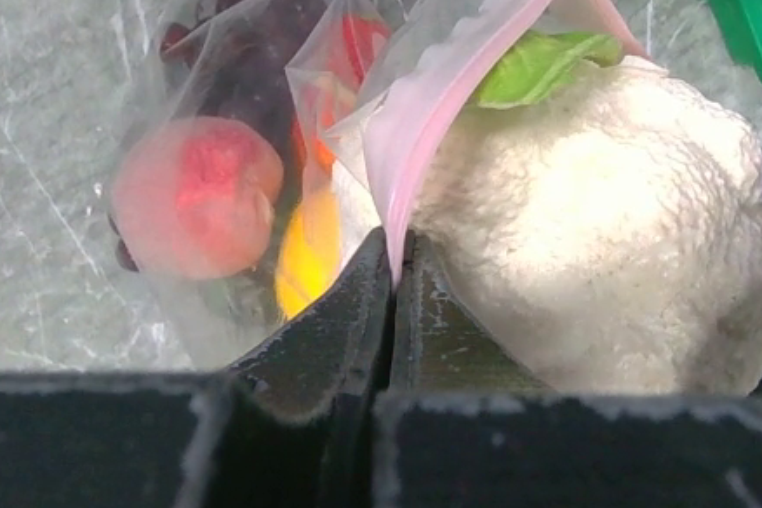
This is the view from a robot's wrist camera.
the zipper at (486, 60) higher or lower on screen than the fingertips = higher
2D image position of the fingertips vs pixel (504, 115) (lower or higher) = lower
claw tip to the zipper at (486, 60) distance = 4 centimeters
